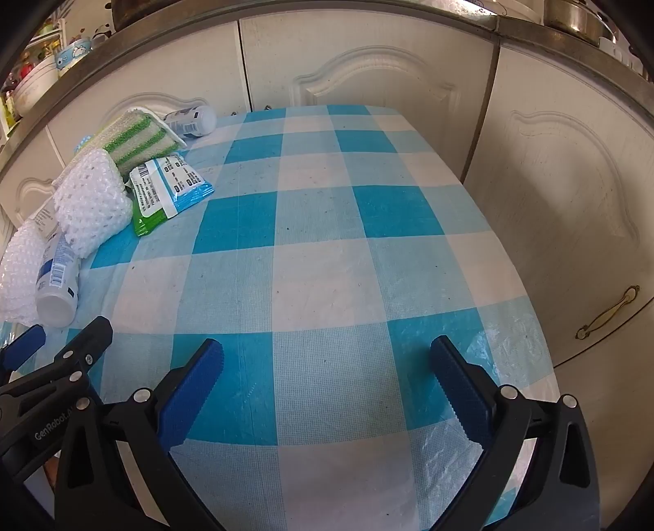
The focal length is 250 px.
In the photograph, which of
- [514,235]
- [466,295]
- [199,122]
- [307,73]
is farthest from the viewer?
[514,235]

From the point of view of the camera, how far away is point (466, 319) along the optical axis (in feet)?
0.396

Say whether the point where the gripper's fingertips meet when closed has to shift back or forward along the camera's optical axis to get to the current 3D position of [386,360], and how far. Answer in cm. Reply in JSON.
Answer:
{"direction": "back", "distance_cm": 1.9}

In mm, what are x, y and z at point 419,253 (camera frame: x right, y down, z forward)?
(55, -11, 147)

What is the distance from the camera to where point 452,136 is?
0.387 metres

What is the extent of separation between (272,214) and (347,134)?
0.143 m

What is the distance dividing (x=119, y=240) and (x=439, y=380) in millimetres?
245

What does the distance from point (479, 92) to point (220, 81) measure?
17.00 inches

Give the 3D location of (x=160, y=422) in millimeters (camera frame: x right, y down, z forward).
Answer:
(-51, 47, 53)

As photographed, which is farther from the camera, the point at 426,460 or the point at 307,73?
the point at 307,73

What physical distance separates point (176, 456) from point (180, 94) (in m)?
0.420

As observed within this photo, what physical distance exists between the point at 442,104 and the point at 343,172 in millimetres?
309

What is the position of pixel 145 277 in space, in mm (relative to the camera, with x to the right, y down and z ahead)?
(-122, 4, 136)

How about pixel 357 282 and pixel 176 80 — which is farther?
pixel 176 80

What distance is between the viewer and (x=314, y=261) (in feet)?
0.470

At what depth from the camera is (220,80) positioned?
26.0 cm

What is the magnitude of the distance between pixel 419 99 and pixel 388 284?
0.367m

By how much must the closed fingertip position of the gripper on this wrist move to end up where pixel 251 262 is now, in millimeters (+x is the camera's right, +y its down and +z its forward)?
(-46, -41, 14)

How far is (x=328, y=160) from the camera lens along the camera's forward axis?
20.8 centimetres

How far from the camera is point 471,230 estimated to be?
16.0 cm

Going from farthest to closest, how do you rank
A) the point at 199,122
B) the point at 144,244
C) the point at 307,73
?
the point at 307,73 → the point at 199,122 → the point at 144,244

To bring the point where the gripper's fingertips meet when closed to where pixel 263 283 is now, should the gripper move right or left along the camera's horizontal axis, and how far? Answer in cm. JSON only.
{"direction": "left", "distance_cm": 3.7}

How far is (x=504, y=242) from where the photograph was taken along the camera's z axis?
1.237 ft

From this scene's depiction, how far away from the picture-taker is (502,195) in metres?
0.356

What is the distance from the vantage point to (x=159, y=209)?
163 mm

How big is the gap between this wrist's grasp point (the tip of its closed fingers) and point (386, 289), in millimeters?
40
